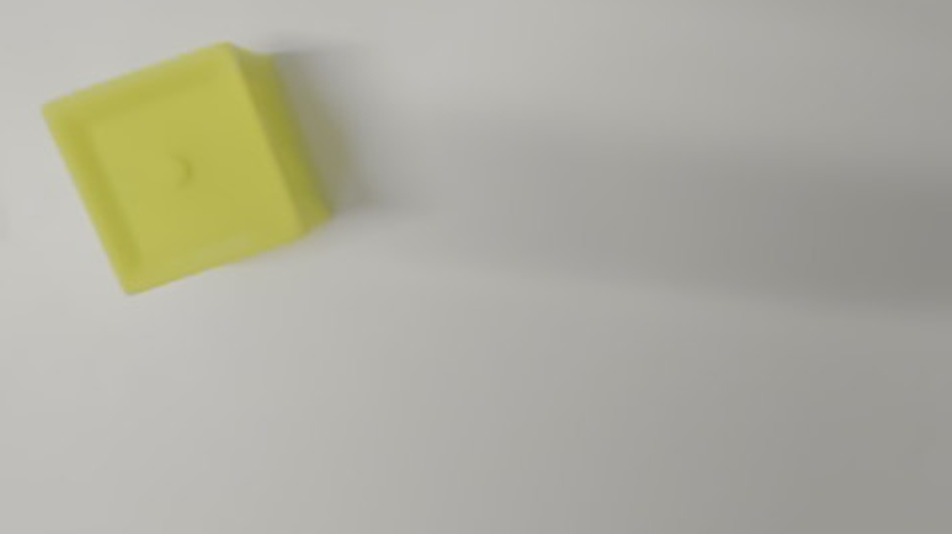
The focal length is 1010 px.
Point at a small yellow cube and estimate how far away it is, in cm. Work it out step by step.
Pixel: (186, 160)
Opposite edges: (86, 203), (295, 125)
Apparent size = √((295 − 86)² + (203 − 125)²) = 223 px
True size ≈ 6.6 cm
Distance = focal length × true size ÷ apparent size = 1010 × 6.6 ÷ 223 = 29.9 cm
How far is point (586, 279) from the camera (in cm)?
33.9
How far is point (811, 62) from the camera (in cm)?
32.3
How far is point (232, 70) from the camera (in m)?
0.27
